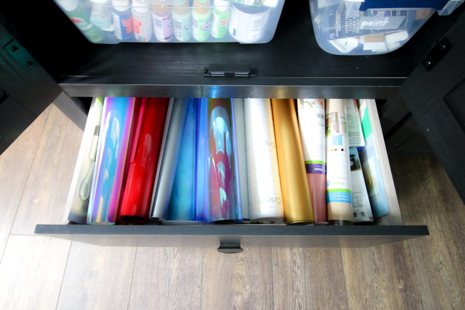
Depth estimate for the iridescent vinyl roll at (110, 160), please. Use centimetres. A rough figure will do. Answer in JSON. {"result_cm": 86}
gripper aperture needed for the red vinyl roll at (144, 159) in centimetres? A rough figure will do. Answer in JSON. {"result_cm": 6}
I need the width of the iridescent vinyl roll at (110, 160). Use centimetres. A rough figure will do. Answer in JSON. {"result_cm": 6}
What's the grasp width for the gold vinyl roll at (291, 163) in centimetres? A rough figure will do. Answer in JSON. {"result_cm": 5}
Can you estimate how wide the white vinyl roll at (263, 162) actually is in centimetres? A rough figure will do. Answer in JSON. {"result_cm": 6}
